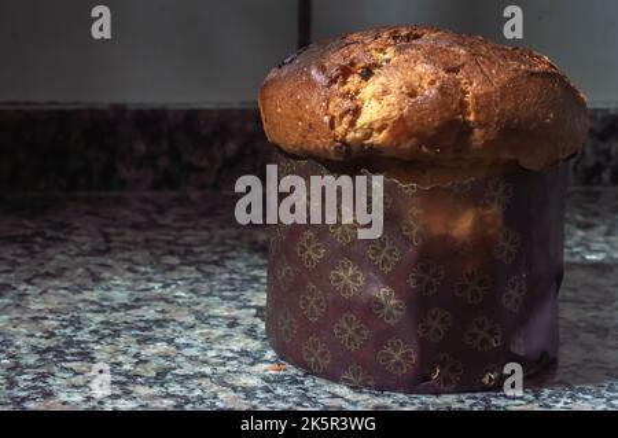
1. Okay, and how long is the baked golden crust? Reply in plain English.
It measures roughly 187 millimeters.
2. Estimate the actual length of the panettone paper wrapper at column 423, row 286. Reply in plain English.
I'd put the panettone paper wrapper at column 423, row 286 at 176 millimeters.
3. please estimate depth for the baked golden crust
Reply in plain English.
Maybe 1151 millimeters.
